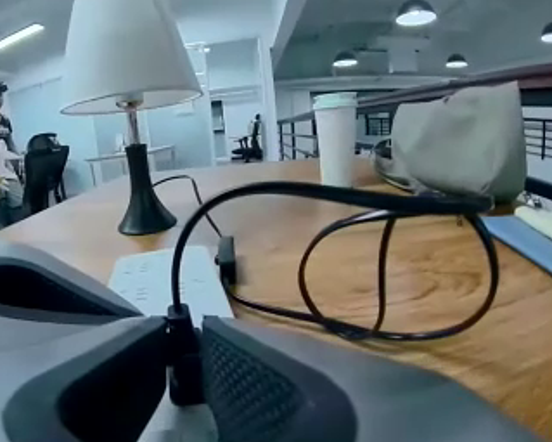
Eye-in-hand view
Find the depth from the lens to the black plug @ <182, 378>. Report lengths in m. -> about 0.1 m
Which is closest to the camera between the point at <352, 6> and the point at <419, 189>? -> the point at <419, 189>
